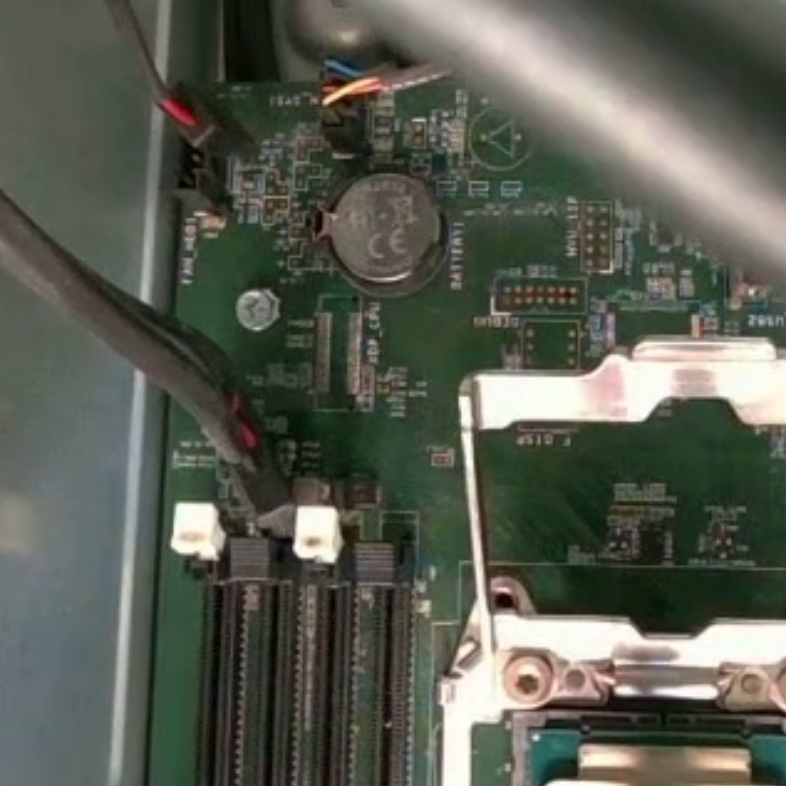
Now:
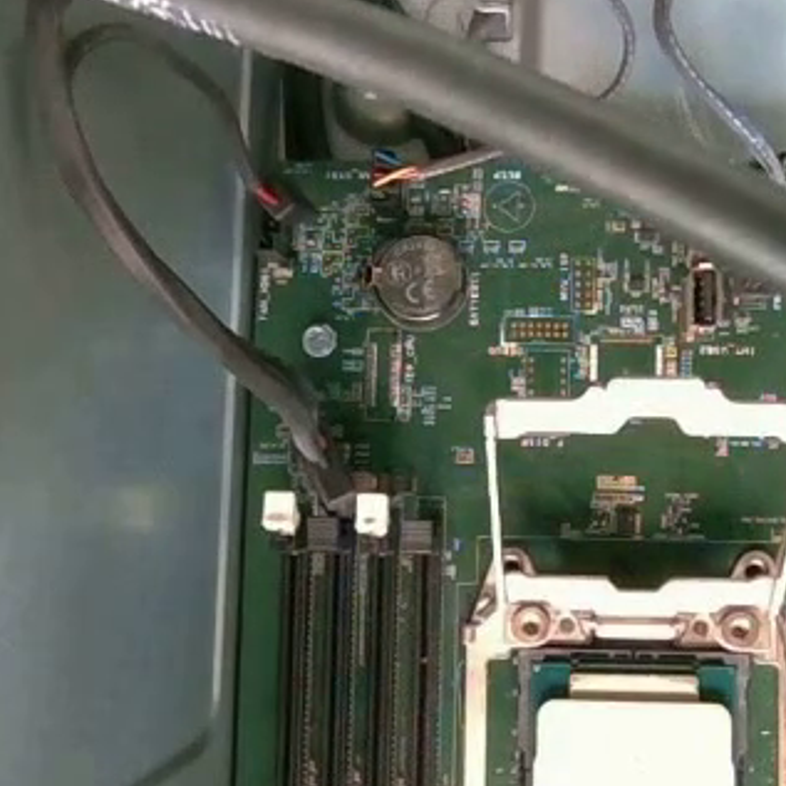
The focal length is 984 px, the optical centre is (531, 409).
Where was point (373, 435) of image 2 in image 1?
[325, 430]
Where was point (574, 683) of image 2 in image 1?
[584, 756]
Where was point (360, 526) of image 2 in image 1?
[301, 549]
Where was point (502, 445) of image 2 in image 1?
[486, 438]
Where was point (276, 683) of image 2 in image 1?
[198, 751]
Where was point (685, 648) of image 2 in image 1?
[731, 710]
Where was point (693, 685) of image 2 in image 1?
[742, 761]
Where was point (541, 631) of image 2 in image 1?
[542, 687]
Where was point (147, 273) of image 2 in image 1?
out of view
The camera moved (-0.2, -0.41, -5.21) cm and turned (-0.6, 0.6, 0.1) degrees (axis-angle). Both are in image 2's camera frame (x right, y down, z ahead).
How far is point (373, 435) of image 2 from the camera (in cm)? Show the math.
Same point in image 1: (325, 430)
Lens distortion: small
Corrected for the turn = (325, 430) rotated by (0.6, -0.6, -0.1) degrees = (314, 420)
Shift in x = 314 − 373 = -59 px
Pixels from centre = 314 − 531 = -217 px
Depth = (focal length × move right − pixels from centre × move ahead) ÷ shift = (984 × (-0.2) − (-217) × (-5.21)) ÷ (-59) = (-196.8 − 1130.57) ÷ (-59) = -1327.37 ÷ (-59) = 22.5 cm
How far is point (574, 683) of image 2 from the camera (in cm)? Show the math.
Same point in image 1: (584, 756)
Lens distortion: small
Corrected for the turn = (584, 756) rotated by (0.6, -0.6, -0.1) degrees = (574, 744)
Shift in y = 744 − 683 = 61 px
Pixels from centre = 744 − 409 = 335 px
Depth = (focal length × move down − pixels from centre × move ahead) ÷ shift = (984 × (-0.41) − 335 × (-5.21)) ÷ 61 = (-403.44 − (-1745.35)) ÷ 61 = 1341.91 ÷ 61 = 22.0 cm
